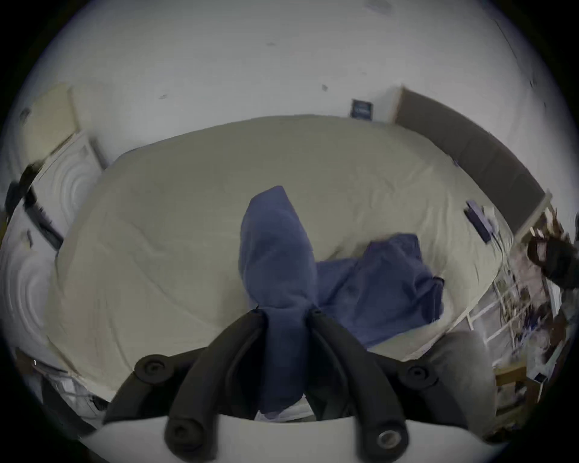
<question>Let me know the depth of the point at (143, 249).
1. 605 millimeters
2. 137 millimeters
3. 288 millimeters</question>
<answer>3</answer>
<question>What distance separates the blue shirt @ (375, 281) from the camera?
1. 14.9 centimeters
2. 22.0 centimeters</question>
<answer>2</answer>
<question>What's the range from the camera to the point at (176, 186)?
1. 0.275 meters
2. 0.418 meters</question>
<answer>2</answer>
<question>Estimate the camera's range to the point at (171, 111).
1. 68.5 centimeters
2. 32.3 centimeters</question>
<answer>1</answer>
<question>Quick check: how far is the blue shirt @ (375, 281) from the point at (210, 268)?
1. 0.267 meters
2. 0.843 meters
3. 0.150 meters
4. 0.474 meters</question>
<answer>1</answer>
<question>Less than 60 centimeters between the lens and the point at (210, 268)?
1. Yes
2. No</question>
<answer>1</answer>
